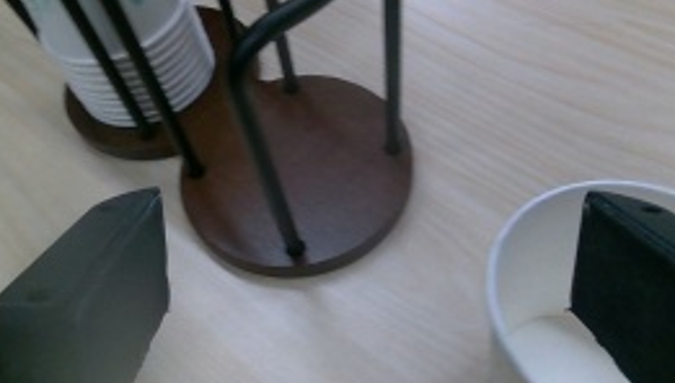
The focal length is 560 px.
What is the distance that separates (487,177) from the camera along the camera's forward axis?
25.3cm

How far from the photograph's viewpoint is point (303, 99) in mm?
275

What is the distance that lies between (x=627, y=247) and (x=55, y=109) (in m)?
0.303

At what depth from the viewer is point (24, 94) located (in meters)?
0.316

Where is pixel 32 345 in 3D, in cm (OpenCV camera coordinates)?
(-3.5, 1.8, 6.4)

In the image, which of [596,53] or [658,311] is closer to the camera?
[658,311]

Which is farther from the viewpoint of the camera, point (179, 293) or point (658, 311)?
point (179, 293)

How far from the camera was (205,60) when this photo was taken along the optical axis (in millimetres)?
283

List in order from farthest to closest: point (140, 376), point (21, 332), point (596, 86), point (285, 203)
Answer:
point (596, 86)
point (140, 376)
point (285, 203)
point (21, 332)

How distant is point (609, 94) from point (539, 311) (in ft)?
0.397

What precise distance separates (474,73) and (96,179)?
19.7 cm

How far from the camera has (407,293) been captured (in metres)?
0.226

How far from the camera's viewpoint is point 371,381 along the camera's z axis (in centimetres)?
20.8

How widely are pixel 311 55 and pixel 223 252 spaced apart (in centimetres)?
12.9

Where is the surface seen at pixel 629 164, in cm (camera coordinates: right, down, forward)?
(12.7, -1.2, 24.9)

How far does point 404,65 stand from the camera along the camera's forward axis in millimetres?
296

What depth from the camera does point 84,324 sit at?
0.216 feet
